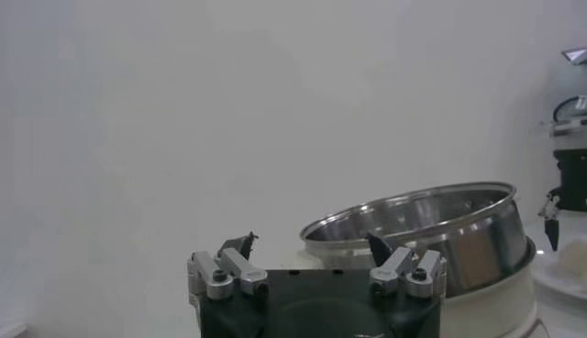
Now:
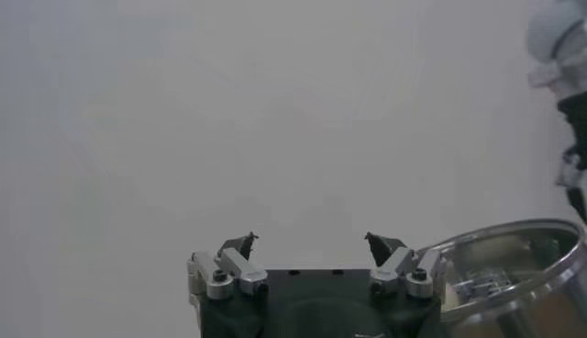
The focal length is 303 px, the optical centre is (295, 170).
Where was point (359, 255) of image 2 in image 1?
[319, 202]
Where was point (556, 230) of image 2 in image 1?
[493, 193]
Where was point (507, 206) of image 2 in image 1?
[459, 179]
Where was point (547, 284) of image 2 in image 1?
[475, 223]
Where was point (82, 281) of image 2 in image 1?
[38, 185]
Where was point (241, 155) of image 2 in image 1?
[220, 86]
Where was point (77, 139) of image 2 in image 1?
[41, 33]
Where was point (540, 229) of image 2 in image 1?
[482, 191]
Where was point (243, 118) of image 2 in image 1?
[227, 48]
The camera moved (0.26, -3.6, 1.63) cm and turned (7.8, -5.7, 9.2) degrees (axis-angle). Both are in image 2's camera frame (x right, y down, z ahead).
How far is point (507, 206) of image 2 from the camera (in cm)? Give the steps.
Same point in image 1: (459, 179)
Lens distortion: small
Corrected for the turn = (459, 179) rotated by (-7.8, 5.7, -9.2) degrees = (504, 191)
Disparity in y = 191 − 206 = -15 px
Pixels from centre = 191 − 170 = 21 px
Depth = (focal length × move down − pixels from centre × move ahead) ÷ disparity = (303 × (-3.6) − 21 × 1.63) ÷ (-15) = (-1090.8 − 34.23) ÷ (-15) = -1125.03 ÷ (-15) = 75.0 cm
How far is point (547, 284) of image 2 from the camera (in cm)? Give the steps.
Same point in image 1: (475, 223)
Lens distortion: small
Corrected for the turn = (475, 223) rotated by (-7.8, 5.7, -9.2) degrees = (535, 237)
Disparity in y = 237 − 284 = -47 px
Pixels from centre = 237 − 170 = 67 px
Depth = (focal length × move down − pixels from centre × move ahead) ÷ disparity = (303 × (-3.6) − 67 × 1.63) ÷ (-47) = (-1090.8 − 109.21) ÷ (-47) = -1200.01 ÷ (-47) = 25.5 cm
